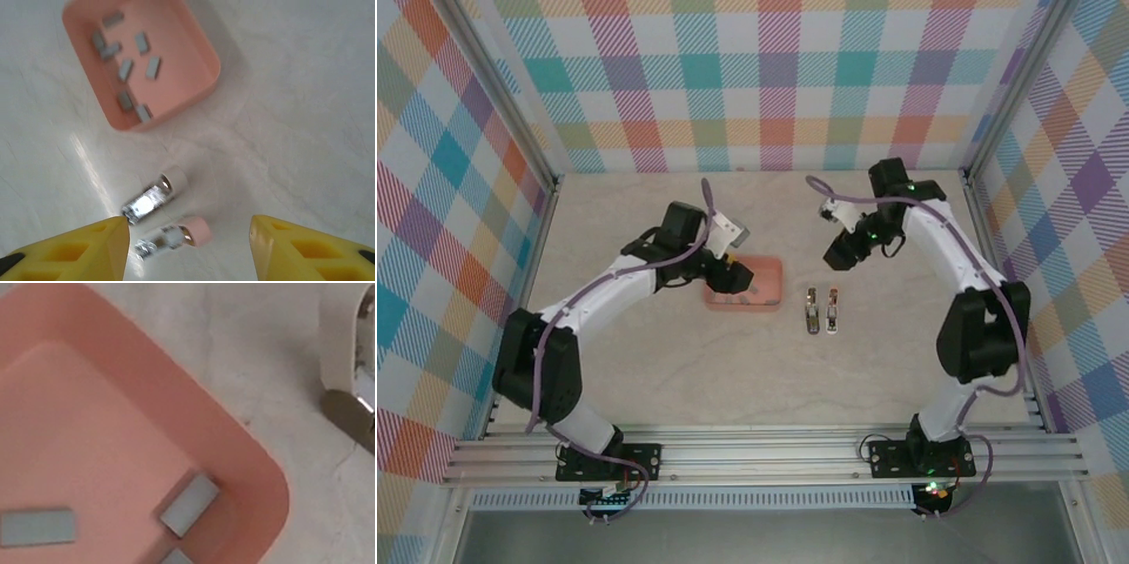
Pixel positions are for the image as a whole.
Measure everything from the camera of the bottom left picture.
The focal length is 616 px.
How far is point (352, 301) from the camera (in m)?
0.229
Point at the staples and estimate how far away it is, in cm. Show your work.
Position in the image: (189, 502)
Endpoints: (169, 528), (210, 480)
Apparent size = √((210 - 169)² + (528 - 480)²) = 63 px
True size ≈ 2.6 cm
Depth = focal length × true size / apparent size = 616 × 2.6 / 63 = 25.4 cm
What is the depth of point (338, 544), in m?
0.268
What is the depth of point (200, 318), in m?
0.287
